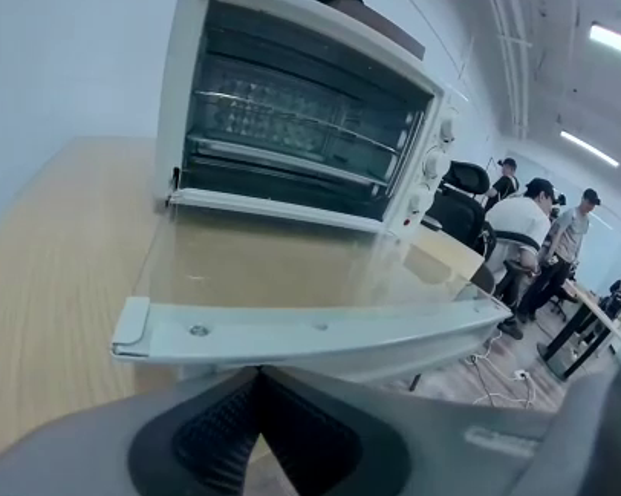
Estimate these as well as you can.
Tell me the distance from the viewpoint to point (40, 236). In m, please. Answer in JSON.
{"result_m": 0.128}
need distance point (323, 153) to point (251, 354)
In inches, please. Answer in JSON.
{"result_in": 20.0}
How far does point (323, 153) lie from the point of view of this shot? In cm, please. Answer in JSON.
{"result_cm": 52.1}
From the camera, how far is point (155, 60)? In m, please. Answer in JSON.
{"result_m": 0.591}
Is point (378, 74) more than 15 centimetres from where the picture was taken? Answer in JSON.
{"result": true}
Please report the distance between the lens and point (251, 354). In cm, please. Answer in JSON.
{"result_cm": 9.1}
